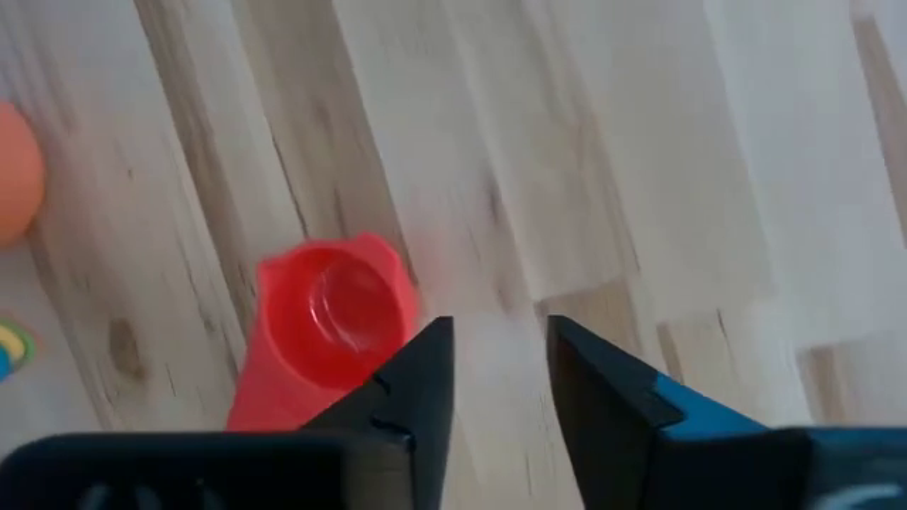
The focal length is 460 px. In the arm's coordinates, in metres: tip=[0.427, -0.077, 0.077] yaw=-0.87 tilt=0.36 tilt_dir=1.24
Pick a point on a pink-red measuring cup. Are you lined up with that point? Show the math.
Pink-red measuring cup: pixel (329, 319)
Where the gripper would land: (525, 292)
Gap right in the image ~ -0.082 m
Gap up in the image ~ -0.012 m
Image right, in the arm's axes = (cos(yaw), sin(yaw)) = (cos(-0.87), sin(-0.87)) = (0.645, -0.764)
Image up, in the arm's axes = (-sin(yaw), cos(yaw)) = (0.764, 0.645)
Move = gap right * image right + gap up * image up = -0.082 * (0.645, -0.764) + (-0.012) * (0.764, 0.645) = (-0.062, 0.055) m
Goal = tip + move = (0.427, -0.077) + (-0.062, 0.055) = (0.365, -0.022) m
Length of the move = sqrt((-0.062)**2 + 0.055**2) = 0.083 m
Lined up (within 0.02 m)? 0.083 >= 0.02, so no
